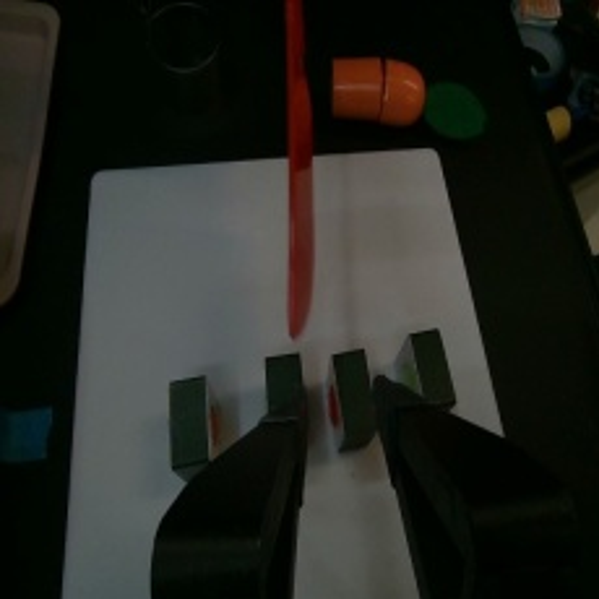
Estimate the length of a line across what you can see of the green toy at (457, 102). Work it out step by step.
Actual size: about 4.0 cm
Opposite edges: (452, 136), (460, 84)
Size in pixels = sqrt((460 - 452)^2 + (136 - 84)^2) = 53 px
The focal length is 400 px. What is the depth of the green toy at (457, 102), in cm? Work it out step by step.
Depth = focal length * actual size / size in pixels = 400 * 4.0 / 53 = 30.2 cm
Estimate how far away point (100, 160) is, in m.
0.283
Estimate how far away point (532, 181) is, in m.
0.309
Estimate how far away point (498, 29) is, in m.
0.352
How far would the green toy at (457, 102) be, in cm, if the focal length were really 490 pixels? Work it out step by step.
Depth = focal length * actual size / size in pixels = 490 * 4.0 / 53 = 37.0 cm
